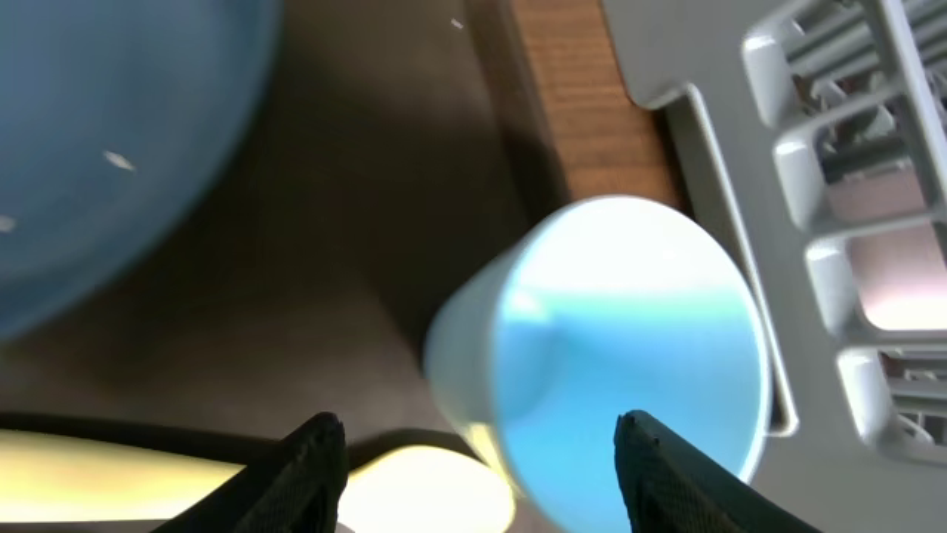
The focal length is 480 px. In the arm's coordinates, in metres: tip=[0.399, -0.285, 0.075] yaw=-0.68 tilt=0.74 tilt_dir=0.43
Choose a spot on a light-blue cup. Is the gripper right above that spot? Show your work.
Light-blue cup: at (600, 326)
Going straight down, the gripper lands at: (389, 403)
Gap right in the picture ≈ 0.057 m
Gap up in the picture ≈ 0.025 m
Picture right, in the arm's axes = (cos(yaw), sin(yaw)) = (cos(-0.68), sin(-0.68)) = (0.778, -0.629)
Picture up, in the arm's axes = (-sin(yaw), cos(yaw)) = (0.629, 0.778)
Move = gap right · picture right + gap up · picture up = 0.057 · (0.778, -0.629) + 0.025 · (0.629, 0.778) = (0.060, -0.016) m
Goal = tip + move = (0.399, -0.285) + (0.060, -0.016) = (0.459, -0.301) m
Distance to move = √(0.060² + (-0.016)²) = 0.062 m
Lined up (within 0.02 m)? 0.062 ≥ 0.02, so no
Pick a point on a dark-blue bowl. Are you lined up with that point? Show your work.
Dark-blue bowl: at (133, 74)
Going straight down, the gripper lands at: (389, 403)
Gap right in the picture ≈ -0.086 m
Gap up in the picture ≈ 0.102 m
Picture right, in the arm's axes = (cos(yaw), sin(yaw)) = (cos(-0.68), sin(-0.68)) = (0.778, -0.629)
Picture up, in the arm's axes = (-sin(yaw), cos(yaw)) = (0.629, 0.778)
Move = gap right · picture right + gap up · picture up = -0.086 · (0.778, -0.629) + 0.102 · (0.629, 0.778) = (-0.003, 0.133) m
Goal = tip + move = (0.399, -0.285) + (-0.003, 0.133) = (0.396, -0.152) m
Distance to move = √((-0.003)² + 0.133²) = 0.133 m
Lined up (within 0.02 m)? 0.133 ≥ 0.02, so no
